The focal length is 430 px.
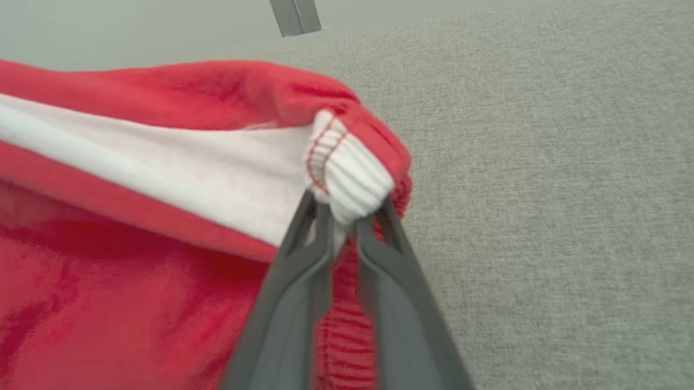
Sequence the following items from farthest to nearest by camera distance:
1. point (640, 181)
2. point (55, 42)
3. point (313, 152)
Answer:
1. point (55, 42)
2. point (640, 181)
3. point (313, 152)

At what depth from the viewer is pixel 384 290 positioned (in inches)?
2.93

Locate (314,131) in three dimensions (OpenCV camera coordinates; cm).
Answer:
(-0.7, -1.4, 9.3)

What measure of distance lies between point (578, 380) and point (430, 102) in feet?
0.518

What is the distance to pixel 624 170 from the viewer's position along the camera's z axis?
0.620ft

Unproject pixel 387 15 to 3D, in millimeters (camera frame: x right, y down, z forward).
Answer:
(66, -285, 663)

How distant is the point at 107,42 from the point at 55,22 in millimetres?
101

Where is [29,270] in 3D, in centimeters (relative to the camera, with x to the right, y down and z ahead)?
(-12.2, 2.9, 16.1)

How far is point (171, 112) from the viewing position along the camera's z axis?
114mm

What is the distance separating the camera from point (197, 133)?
0.110m

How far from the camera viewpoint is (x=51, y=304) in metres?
0.161

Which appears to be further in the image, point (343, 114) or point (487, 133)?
point (487, 133)

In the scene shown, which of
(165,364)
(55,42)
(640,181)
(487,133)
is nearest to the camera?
(165,364)

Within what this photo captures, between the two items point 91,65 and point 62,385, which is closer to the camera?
point 62,385

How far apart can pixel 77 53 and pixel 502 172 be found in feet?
2.863

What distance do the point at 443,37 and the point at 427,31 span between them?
0.063 feet

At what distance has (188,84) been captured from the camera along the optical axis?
0.114m

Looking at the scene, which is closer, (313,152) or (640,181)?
(313,152)

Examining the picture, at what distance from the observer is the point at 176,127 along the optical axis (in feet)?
0.369

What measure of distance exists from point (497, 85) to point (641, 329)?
5.87 inches

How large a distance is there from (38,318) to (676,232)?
9.58 inches

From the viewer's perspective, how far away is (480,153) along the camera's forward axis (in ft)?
0.697

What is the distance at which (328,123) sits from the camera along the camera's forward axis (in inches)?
3.62
